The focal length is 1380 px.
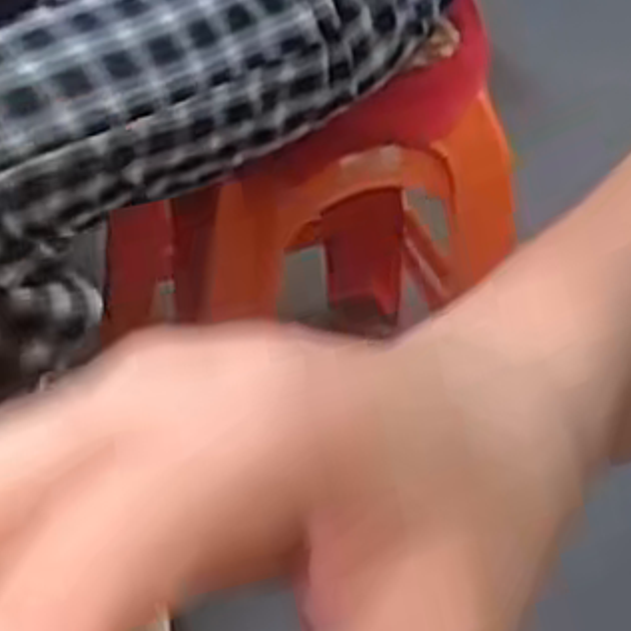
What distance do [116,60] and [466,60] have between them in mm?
375

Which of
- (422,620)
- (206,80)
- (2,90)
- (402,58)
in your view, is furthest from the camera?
(402,58)

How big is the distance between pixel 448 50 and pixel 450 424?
0.868m

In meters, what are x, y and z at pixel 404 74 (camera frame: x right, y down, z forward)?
(0.066, -0.181, 1.038)

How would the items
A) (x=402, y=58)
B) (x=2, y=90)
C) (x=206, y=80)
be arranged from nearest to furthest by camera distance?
(x=2, y=90) → (x=206, y=80) → (x=402, y=58)

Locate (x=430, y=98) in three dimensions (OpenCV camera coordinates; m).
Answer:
(0.088, -0.168, 1.071)

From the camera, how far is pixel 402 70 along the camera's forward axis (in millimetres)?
1025

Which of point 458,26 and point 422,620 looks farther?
point 458,26

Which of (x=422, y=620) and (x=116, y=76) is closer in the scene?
(x=422, y=620)

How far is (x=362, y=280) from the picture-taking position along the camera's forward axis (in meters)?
1.525

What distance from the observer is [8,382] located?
0.760 m

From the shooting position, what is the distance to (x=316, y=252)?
57.89 inches

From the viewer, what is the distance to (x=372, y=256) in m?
1.506

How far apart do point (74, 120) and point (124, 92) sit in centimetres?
4.1

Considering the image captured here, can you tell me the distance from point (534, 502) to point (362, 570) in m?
0.036

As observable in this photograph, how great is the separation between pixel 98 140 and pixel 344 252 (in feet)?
2.460

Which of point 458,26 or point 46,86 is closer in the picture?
point 46,86

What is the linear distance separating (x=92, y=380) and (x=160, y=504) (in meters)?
0.030

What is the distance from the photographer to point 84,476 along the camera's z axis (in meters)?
0.181

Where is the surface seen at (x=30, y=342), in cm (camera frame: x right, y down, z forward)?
(-15.8, 1.5, 75.8)

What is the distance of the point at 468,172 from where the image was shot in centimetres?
114.3

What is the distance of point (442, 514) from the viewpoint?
0.201m

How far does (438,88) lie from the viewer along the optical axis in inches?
42.02
